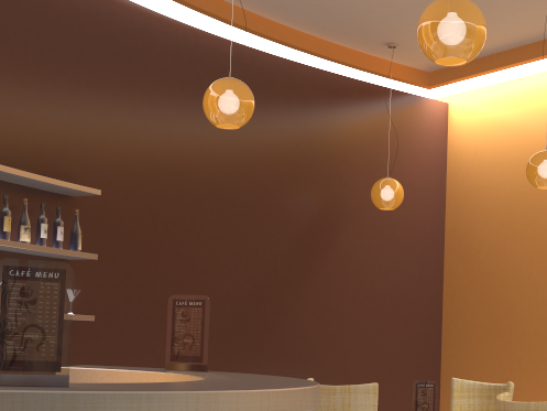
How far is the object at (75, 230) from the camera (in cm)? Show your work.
Edge pixels: (75, 209), (75, 251)
Real size ≈ 28.7 cm
Size in the image = 251 - 209 = 42 px
Focal length ≈ 980 px
Depth = focal length × real size / size in the image = 980 × 28.7 / 42 = 669.7 cm
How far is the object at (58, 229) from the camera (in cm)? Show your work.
Edge pixels: (59, 207), (57, 248)
Real size ≈ 27.9 cm
Size in the image = √((59 - 57)² + (248 - 207)²) = 41 px
Depth = focal length × real size / size in the image = 980 × 27.9 / 41 = 666.9 cm
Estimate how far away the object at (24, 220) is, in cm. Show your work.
Edge pixels: (25, 198), (25, 243)
Real size ≈ 28.8 cm
Size in the image = 243 - 198 = 45 px
Depth = focal length × real size / size in the image = 980 × 28.8 / 45 = 627.2 cm
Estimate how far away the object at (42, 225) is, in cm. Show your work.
Edge pixels: (43, 203), (42, 246)
Real size ≈ 28.0 cm
Size in the image = √((43 - 42)² + (246 - 203)²) = 43 px
Depth = focal length × real size / size in the image = 980 × 28.0 / 43 = 638.1 cm
